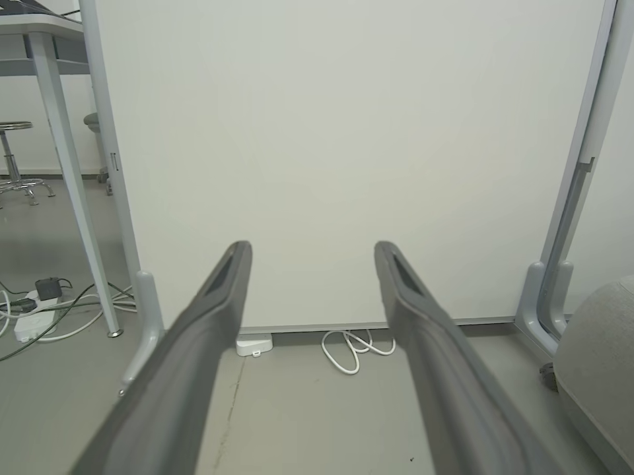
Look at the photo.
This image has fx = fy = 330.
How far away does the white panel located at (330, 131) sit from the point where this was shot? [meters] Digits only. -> 0.659
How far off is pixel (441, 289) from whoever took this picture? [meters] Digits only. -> 0.821
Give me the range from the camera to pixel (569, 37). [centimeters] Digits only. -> 60.2
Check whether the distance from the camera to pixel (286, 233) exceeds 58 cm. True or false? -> True.
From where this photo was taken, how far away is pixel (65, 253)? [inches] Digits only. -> 59.2
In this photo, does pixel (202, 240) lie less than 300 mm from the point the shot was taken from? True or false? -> False.
